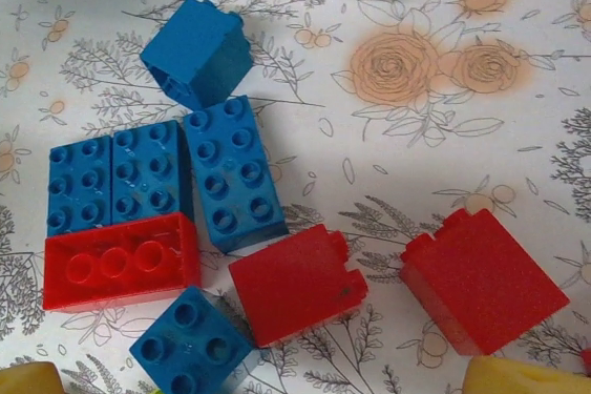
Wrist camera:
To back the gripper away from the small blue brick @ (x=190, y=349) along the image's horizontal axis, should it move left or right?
right

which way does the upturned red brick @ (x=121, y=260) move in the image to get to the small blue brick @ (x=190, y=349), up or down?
down

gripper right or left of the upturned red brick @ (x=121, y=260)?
right

